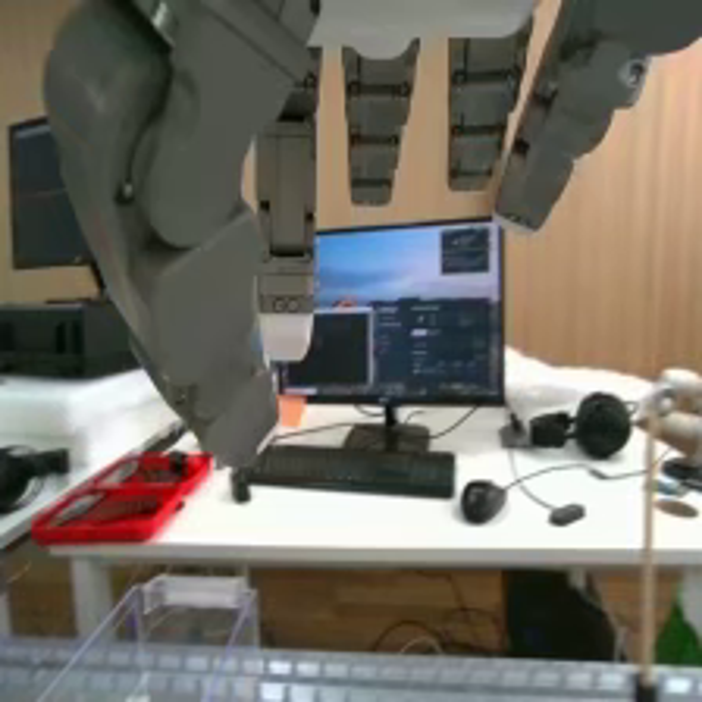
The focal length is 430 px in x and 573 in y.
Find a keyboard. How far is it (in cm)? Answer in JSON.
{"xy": [280, 465], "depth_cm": 91.1}
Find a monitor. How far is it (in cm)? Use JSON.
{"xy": [405, 311], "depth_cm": 100.9}
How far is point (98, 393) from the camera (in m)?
1.028
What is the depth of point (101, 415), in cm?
103.0
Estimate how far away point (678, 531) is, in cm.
65.2
